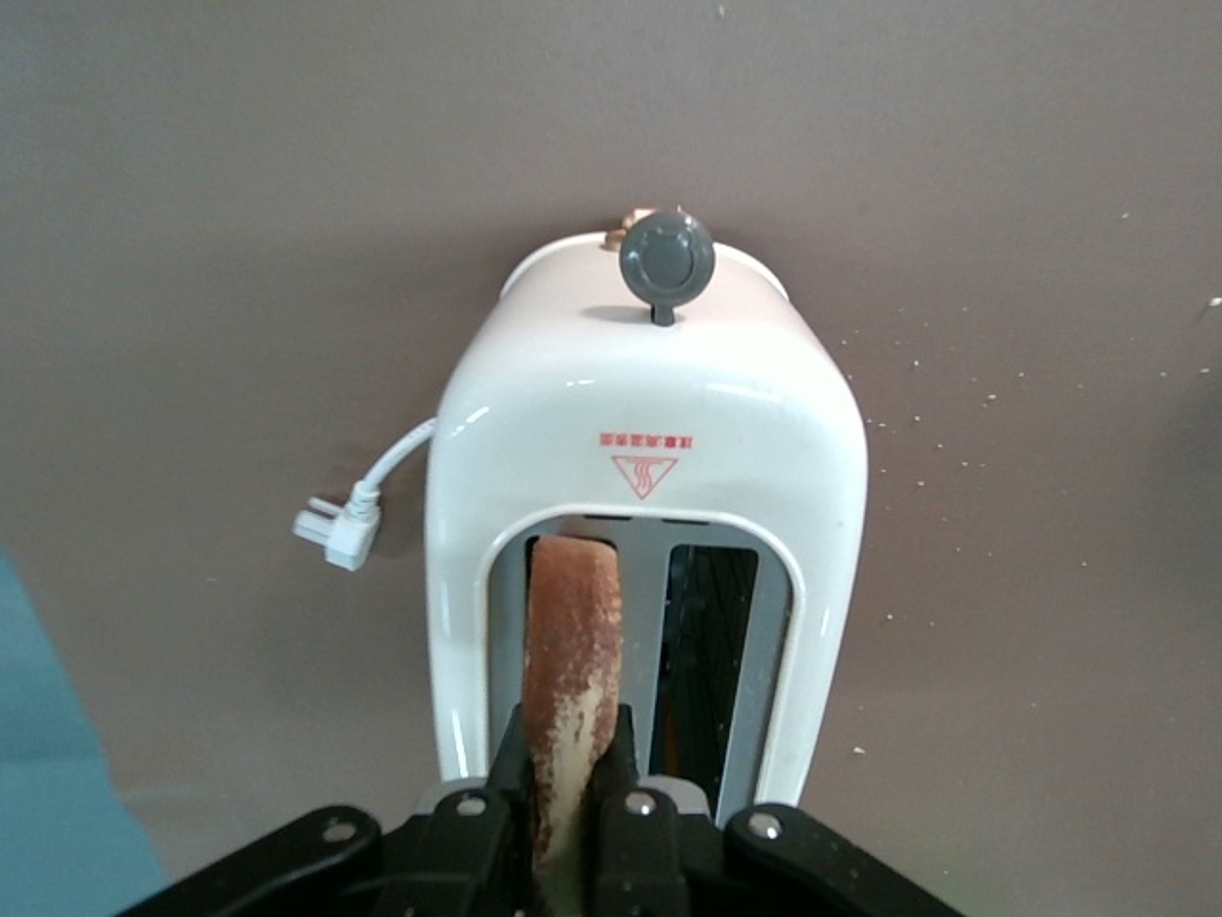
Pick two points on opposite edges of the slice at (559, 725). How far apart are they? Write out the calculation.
Physical span ≈ 1.8 cm
Endpoints: (523, 723), (614, 729)
Apparent span = √((614 - 523)² + (729 - 723)²) = 91 px
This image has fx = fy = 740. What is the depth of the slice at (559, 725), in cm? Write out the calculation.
Depth = focal length · physical span / apparent span = 740 · 1.8 / 91 = 14.6 cm
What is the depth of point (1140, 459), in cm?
37.0
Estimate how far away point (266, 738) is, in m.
0.457
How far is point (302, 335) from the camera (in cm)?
34.8
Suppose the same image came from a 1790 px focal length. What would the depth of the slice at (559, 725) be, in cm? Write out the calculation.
Depth = focal length · physical span / apparent span = 1790 · 1.8 / 91 = 35.4 cm
